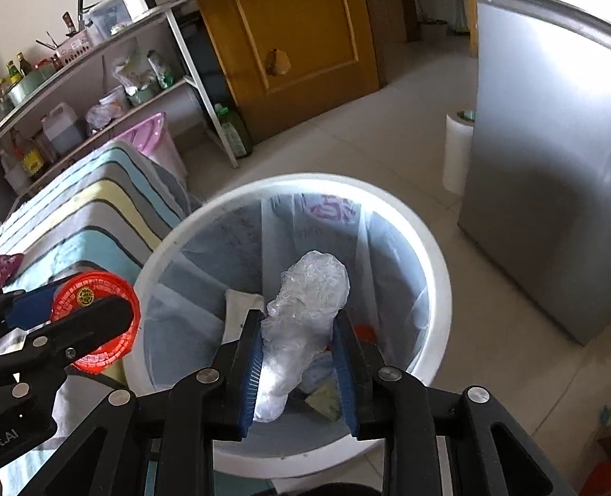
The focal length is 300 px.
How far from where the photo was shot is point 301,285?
0.106 meters

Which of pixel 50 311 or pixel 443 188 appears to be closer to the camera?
pixel 50 311

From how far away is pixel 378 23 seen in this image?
6.119 feet

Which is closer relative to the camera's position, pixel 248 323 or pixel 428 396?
pixel 428 396

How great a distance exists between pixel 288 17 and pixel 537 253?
3.898 ft

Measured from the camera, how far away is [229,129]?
42.44 inches

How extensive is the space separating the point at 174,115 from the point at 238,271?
1.231 metres

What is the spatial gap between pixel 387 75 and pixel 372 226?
1707 millimetres

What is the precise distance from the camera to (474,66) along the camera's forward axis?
152.6 centimetres

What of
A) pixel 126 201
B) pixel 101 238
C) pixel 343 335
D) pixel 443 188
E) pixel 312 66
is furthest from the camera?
pixel 312 66

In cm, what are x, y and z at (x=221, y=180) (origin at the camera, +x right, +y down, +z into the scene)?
(-33.3, -27.0, 112.7)

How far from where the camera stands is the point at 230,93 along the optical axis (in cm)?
107.0

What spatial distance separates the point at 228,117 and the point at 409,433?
47.16 inches

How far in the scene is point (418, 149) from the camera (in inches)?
39.75

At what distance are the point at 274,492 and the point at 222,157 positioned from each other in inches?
49.31

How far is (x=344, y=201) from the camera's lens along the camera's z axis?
9.93 inches

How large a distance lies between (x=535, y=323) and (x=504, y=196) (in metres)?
0.313

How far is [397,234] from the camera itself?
0.216m

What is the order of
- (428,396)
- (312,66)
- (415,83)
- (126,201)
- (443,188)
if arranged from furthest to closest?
(415,83)
(312,66)
(443,188)
(126,201)
(428,396)

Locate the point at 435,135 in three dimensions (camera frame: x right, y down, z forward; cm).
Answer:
(52.6, -45.2, 105.2)

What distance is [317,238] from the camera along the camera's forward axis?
0.293m

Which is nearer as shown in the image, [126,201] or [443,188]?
[126,201]

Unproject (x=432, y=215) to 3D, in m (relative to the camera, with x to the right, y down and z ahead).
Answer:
(0.366, -0.093, 0.797)
